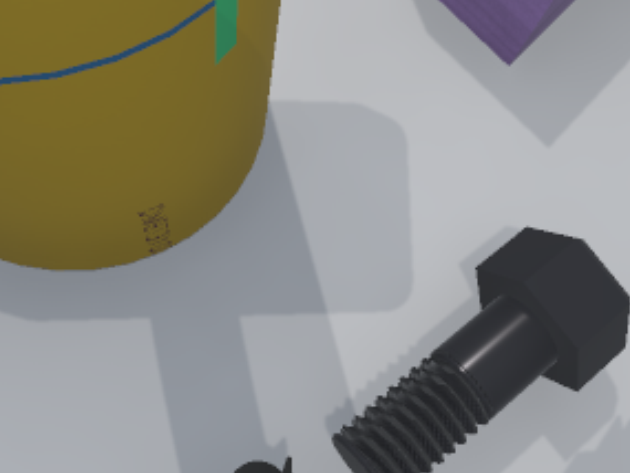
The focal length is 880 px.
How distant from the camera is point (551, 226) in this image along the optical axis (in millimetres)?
173

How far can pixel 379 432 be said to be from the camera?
141 millimetres

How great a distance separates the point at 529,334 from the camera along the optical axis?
14.5 cm

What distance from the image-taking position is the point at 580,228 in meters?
0.174

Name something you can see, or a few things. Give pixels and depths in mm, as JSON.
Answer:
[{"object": "bolt", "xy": [494, 359], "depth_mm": 143}]

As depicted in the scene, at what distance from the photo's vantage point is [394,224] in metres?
0.170

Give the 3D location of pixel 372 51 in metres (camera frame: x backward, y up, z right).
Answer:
(-0.179, 0.037, 0.012)

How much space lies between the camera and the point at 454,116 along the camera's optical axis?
0.178 meters

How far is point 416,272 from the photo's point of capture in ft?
0.550

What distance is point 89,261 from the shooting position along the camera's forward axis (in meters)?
0.152

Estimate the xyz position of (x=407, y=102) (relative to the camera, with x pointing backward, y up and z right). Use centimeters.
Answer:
(-17.7, 2.7, 1.9)
